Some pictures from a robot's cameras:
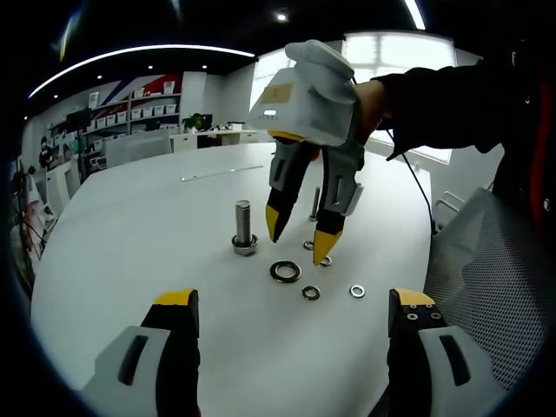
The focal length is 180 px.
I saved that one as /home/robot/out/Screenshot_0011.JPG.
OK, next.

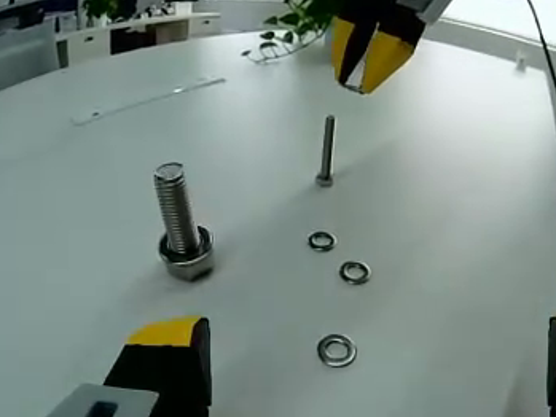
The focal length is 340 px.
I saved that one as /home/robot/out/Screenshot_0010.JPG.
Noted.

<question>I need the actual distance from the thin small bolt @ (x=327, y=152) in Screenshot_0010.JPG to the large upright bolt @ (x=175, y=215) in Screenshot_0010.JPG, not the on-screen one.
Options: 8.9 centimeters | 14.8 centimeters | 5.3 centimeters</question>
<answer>14.8 centimeters</answer>
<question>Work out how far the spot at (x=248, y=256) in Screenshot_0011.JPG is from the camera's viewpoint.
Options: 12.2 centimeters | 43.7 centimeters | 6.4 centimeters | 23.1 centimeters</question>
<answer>23.1 centimeters</answer>
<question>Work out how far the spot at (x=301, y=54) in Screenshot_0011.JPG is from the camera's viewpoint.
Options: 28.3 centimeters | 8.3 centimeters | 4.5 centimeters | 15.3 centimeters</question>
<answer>8.3 centimeters</answer>
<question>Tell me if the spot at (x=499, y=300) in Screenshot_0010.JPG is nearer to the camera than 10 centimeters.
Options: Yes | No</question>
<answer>No</answer>
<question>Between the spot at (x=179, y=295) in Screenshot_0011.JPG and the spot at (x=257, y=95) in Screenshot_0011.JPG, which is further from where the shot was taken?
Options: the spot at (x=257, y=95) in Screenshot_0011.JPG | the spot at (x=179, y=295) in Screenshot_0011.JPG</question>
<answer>the spot at (x=257, y=95) in Screenshot_0011.JPG</answer>
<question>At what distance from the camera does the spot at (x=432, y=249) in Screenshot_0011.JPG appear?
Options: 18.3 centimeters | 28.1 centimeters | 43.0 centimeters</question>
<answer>28.1 centimeters</answer>
